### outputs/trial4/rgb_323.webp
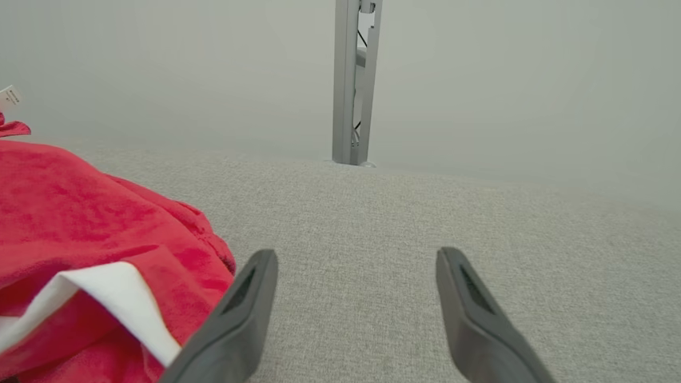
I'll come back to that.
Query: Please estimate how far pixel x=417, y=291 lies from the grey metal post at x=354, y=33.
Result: 0.506 meters
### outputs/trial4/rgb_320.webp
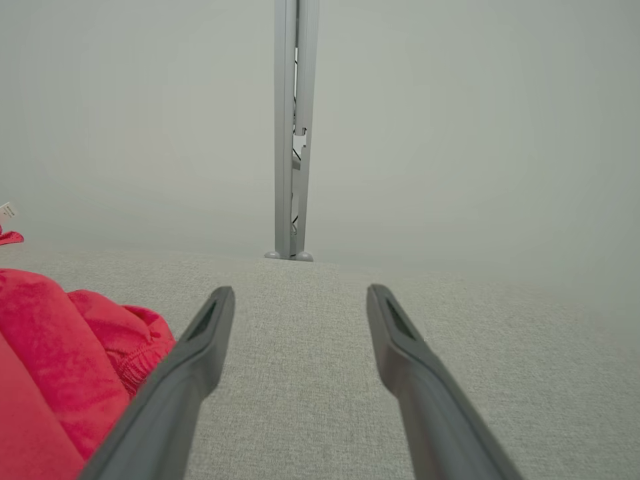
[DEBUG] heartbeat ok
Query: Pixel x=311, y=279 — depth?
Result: 0.389 meters
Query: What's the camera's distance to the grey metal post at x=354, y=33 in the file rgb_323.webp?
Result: 0.641 meters
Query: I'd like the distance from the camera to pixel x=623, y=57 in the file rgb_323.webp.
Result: 0.587 meters
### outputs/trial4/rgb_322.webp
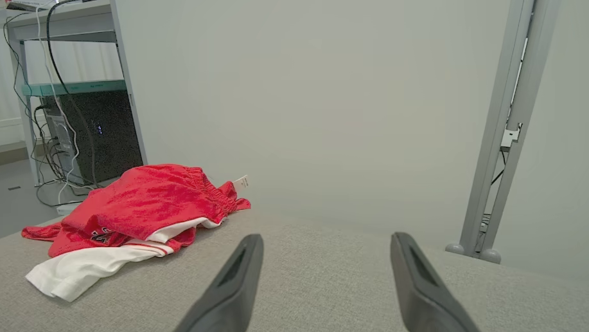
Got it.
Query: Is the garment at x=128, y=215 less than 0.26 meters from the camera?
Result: no
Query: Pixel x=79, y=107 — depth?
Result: 1.661 meters
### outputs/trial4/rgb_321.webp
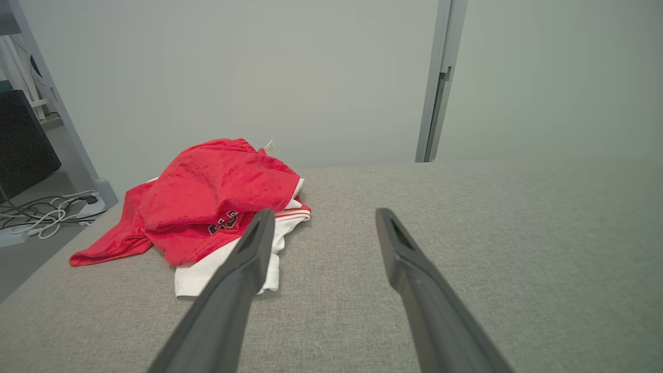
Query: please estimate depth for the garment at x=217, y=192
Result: 0.261 meters
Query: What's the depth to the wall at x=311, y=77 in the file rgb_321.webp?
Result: 0.636 meters
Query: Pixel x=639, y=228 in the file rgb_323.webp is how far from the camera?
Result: 0.342 meters
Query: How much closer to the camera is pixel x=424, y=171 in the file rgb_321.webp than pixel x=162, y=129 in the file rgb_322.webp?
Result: 0.592 meters
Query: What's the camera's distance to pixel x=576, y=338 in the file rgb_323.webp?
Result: 0.215 meters
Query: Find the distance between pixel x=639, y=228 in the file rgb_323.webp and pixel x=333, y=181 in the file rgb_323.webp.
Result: 0.283 meters
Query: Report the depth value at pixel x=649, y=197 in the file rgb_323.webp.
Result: 0.674 meters
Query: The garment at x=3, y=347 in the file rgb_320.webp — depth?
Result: 0.154 meters
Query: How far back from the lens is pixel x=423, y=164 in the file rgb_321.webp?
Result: 0.459 meters
